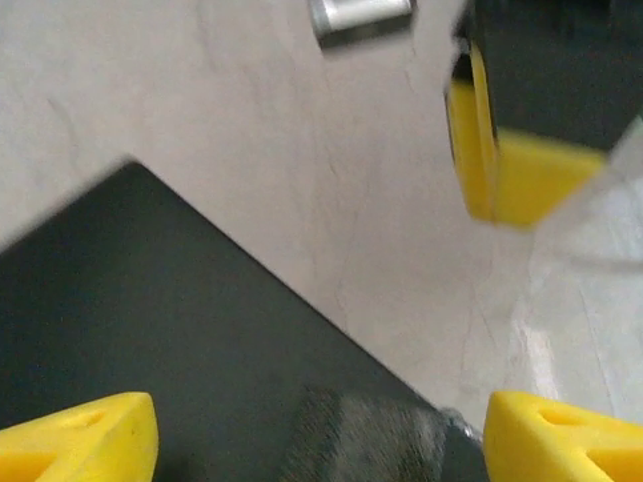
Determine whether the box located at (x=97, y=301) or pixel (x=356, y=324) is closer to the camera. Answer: the box located at (x=97, y=301)
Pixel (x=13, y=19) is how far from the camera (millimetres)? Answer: 432 mm
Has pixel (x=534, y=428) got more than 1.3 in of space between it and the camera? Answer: yes
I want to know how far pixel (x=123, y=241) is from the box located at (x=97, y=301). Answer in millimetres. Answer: 18 mm
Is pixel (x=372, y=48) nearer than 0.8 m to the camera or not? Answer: yes
